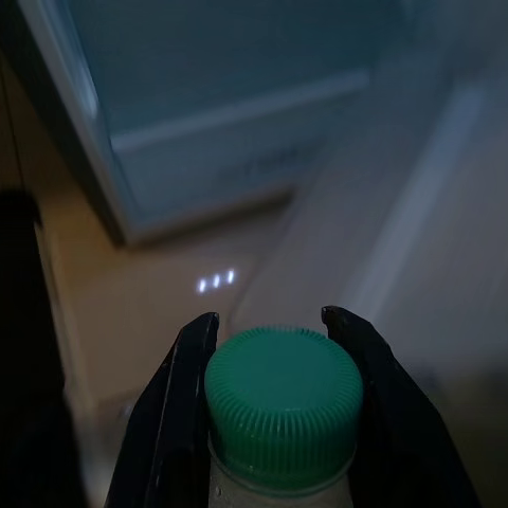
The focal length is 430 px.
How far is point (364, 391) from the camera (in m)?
0.075
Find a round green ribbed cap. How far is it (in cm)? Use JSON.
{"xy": [284, 388], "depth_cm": 7.0}
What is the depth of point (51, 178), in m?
0.805
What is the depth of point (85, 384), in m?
0.666
